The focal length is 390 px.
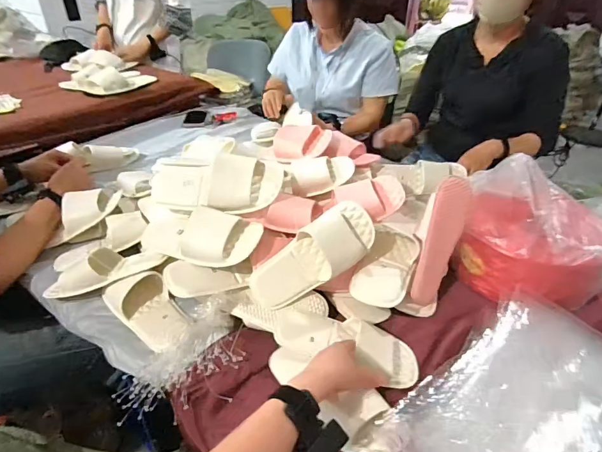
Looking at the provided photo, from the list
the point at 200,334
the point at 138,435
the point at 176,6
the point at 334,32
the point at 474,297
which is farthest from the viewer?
the point at 176,6

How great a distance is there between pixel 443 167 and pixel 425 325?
53.3 centimetres

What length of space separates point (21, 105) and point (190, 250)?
40.85 inches

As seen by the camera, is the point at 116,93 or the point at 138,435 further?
the point at 116,93

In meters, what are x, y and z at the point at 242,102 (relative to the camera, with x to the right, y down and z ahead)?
(-0.370, -0.776, 2.566)

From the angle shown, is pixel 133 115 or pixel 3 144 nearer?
pixel 3 144

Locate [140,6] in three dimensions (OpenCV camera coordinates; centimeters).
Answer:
(-73.7, -99.9, 189.0)

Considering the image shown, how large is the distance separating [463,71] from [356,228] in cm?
93.0

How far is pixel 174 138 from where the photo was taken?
57.08 inches

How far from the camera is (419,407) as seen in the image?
517 millimetres

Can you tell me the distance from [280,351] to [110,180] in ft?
2.521

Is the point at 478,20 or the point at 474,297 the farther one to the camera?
the point at 478,20

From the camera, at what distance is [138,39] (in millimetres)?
1897

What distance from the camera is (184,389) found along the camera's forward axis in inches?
22.25

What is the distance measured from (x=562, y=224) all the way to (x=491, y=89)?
0.717 m

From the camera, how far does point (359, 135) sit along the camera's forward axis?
1.546 meters

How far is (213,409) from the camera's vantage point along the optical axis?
535mm

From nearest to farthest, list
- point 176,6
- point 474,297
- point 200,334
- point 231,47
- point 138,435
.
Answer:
1. point 200,334
2. point 474,297
3. point 138,435
4. point 176,6
5. point 231,47

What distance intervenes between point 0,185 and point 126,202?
358mm

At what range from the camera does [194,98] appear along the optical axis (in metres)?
1.740

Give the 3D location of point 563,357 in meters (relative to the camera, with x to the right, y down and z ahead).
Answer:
(0.422, 0.213, 0.612)

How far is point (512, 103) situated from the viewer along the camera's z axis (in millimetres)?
1303

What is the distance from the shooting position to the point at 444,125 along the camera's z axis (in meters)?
1.462
